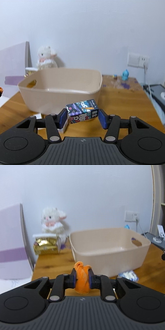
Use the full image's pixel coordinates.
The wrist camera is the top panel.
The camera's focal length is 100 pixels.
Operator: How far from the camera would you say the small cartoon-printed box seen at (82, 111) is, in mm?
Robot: ~129 mm
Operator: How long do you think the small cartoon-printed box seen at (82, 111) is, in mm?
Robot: ~44 mm
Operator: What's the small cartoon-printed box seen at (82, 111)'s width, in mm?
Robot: ~29 mm
